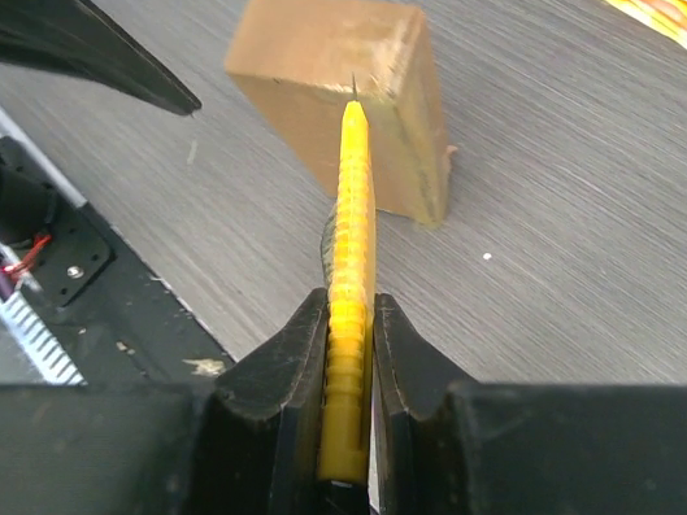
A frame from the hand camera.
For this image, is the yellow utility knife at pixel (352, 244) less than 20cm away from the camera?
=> yes
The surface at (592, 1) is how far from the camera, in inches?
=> 16.1in or so.
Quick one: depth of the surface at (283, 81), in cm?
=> Maybe 24.4cm.
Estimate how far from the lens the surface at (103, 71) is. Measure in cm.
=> Depth: 14.1cm.
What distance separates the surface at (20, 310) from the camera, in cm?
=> Somewhere near 47.0cm.
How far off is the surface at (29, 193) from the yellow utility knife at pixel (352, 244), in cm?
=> Straight line: 42.9cm.
